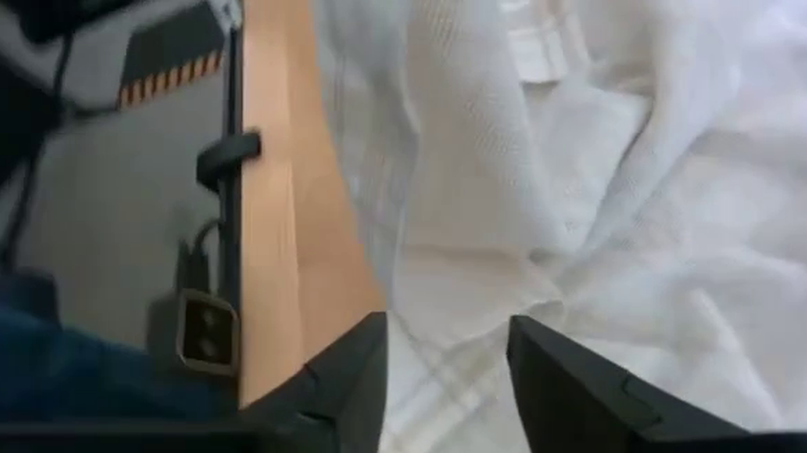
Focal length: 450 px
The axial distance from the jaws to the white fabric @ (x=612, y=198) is 13.4 centimeters.
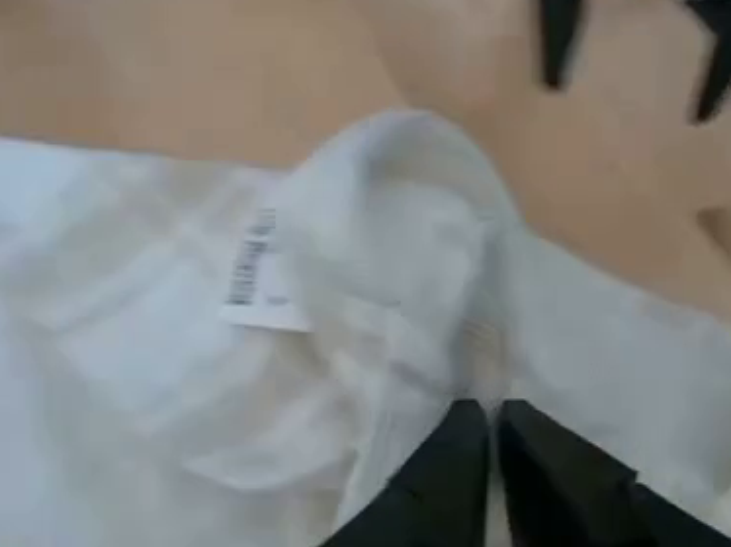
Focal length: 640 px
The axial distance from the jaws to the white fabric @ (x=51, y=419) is 5.6 centimeters.
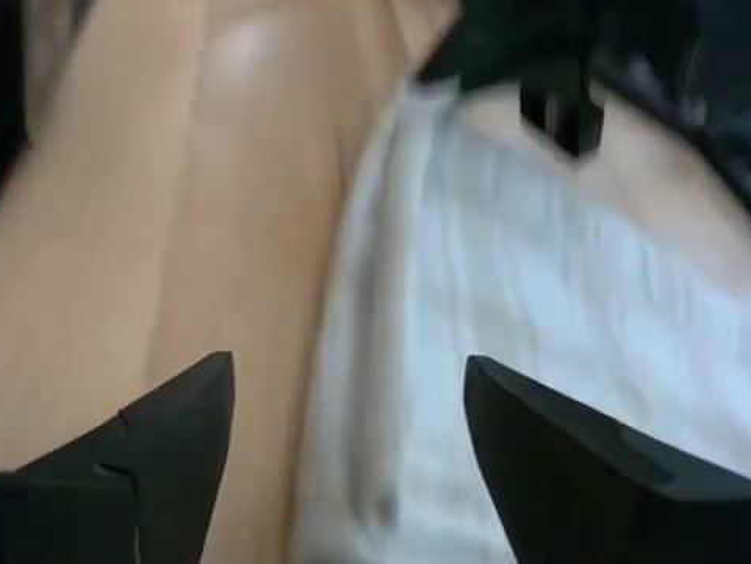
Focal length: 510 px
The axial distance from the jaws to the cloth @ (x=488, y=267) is 12.6 centimeters.
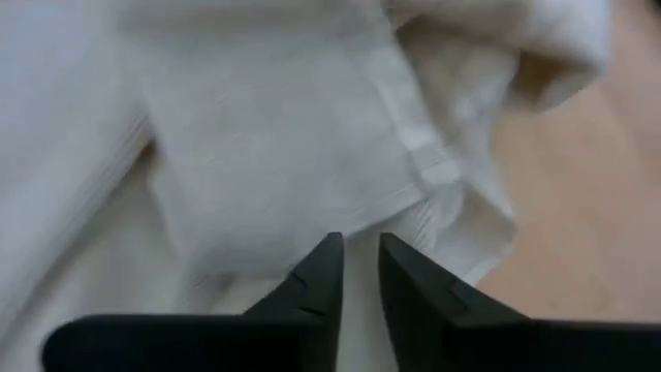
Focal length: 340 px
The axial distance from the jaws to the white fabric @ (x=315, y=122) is 2.6 centimeters.
